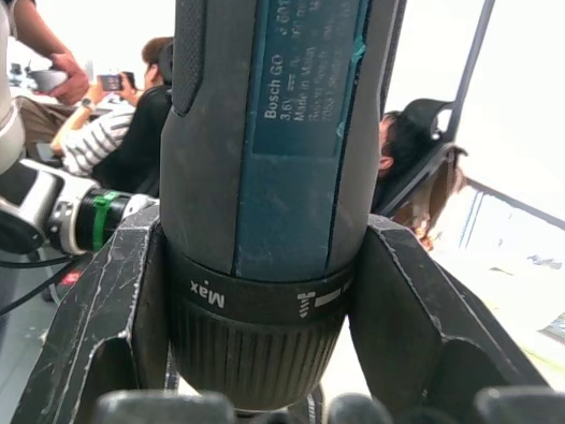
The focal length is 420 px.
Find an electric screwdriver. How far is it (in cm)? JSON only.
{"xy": [269, 173], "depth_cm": 6.3}
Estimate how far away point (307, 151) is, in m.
0.06
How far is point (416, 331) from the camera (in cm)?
6.3
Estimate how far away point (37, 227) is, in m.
0.34
